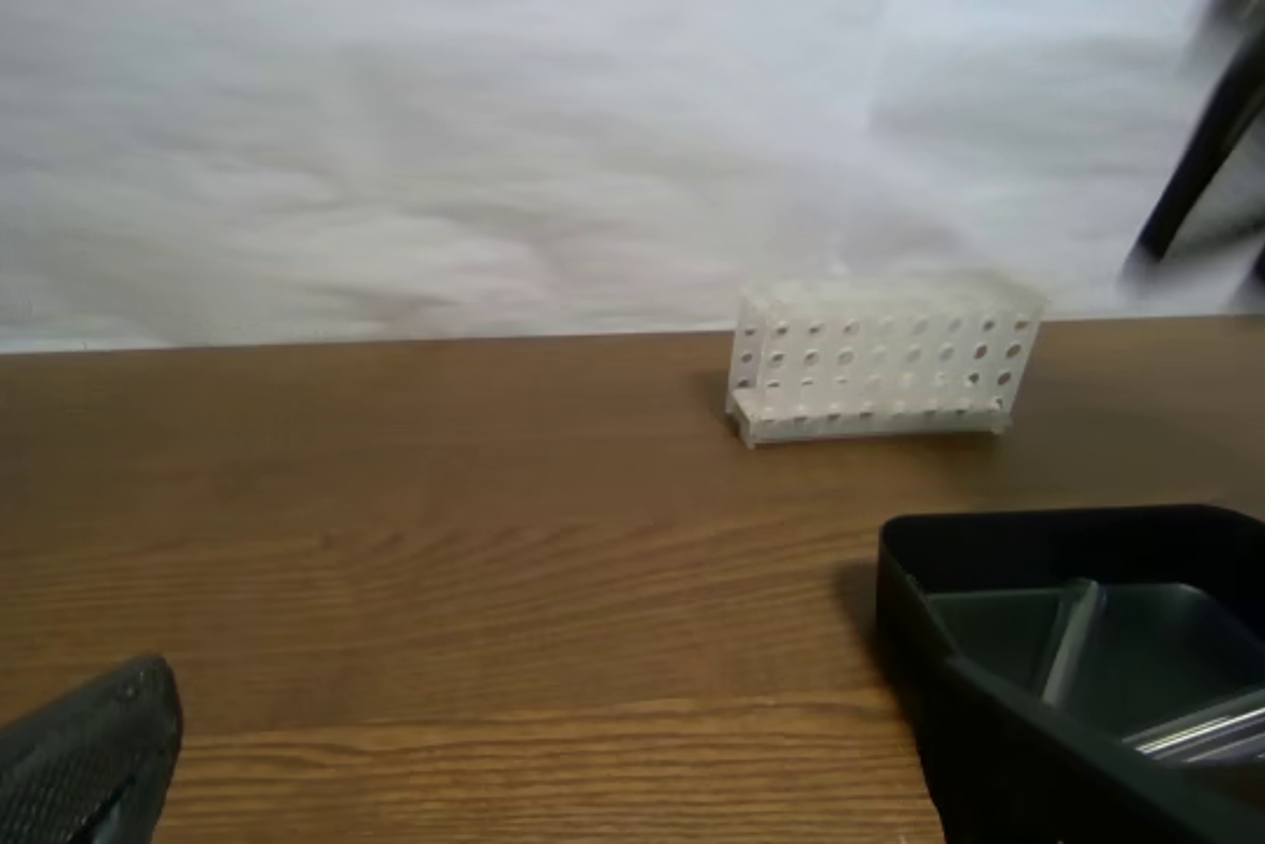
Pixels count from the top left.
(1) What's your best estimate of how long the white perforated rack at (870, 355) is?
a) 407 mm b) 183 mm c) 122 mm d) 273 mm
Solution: b) 183 mm
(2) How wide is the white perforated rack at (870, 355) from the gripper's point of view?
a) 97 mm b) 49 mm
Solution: a) 97 mm
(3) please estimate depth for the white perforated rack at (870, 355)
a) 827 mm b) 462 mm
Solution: b) 462 mm
